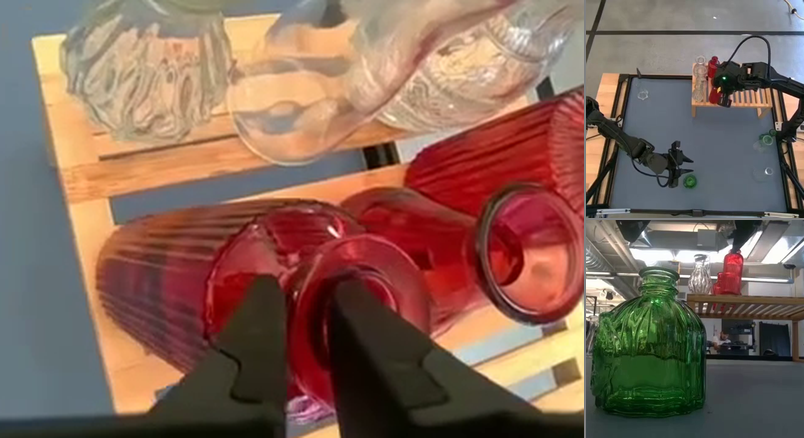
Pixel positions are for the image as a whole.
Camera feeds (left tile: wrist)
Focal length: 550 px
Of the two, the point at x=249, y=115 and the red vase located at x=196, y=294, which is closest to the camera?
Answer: red vase located at x=196, y=294
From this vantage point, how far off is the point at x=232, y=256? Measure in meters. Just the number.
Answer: 0.118
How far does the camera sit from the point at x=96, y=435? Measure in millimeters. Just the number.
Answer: 35
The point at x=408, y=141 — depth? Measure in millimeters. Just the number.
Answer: 283
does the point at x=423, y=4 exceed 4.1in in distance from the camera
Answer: Yep.
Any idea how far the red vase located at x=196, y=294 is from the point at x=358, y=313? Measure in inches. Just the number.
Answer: 1.8
